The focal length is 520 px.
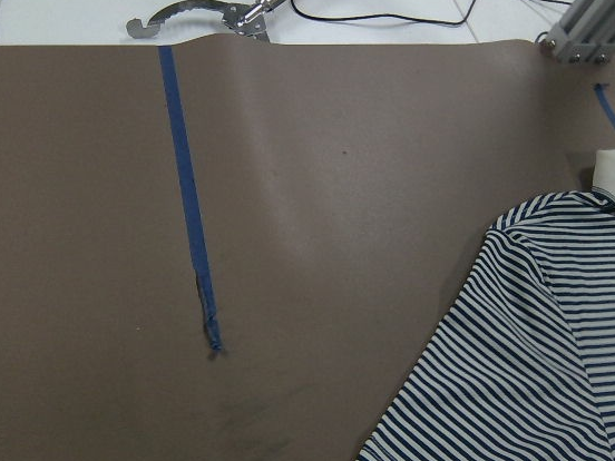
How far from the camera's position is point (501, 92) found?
47.2 cm

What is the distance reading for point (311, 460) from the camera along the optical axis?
0.281 metres

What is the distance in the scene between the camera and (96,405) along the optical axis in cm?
27.1

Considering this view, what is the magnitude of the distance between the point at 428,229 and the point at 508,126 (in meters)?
0.145

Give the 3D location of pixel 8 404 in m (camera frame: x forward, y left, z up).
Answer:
(0.262, 0.154, -0.090)

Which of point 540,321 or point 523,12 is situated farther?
point 523,12

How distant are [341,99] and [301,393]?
0.785 feet

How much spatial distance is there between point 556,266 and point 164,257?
0.908 ft

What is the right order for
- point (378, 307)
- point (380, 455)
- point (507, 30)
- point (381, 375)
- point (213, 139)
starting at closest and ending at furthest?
point (380, 455), point (381, 375), point (378, 307), point (213, 139), point (507, 30)

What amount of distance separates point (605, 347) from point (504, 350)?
7.9 cm

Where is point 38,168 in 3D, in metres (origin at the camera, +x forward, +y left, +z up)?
(0.334, 0.175, 0.040)

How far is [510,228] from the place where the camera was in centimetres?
38.3

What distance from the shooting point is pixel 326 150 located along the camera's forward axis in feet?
1.292

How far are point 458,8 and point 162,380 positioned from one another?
25.46 inches

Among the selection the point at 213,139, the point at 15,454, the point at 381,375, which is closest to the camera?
the point at 15,454

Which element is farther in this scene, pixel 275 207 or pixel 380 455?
pixel 275 207

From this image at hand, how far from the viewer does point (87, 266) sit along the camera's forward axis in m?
0.308

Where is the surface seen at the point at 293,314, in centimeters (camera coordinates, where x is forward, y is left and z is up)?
(32.2, 0.9, -5.2)

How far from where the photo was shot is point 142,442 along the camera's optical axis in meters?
0.267

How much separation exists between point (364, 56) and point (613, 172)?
0.226 metres

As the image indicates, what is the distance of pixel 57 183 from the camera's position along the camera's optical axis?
33.2 centimetres

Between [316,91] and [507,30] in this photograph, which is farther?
[507,30]

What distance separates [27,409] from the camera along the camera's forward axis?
0.863 ft
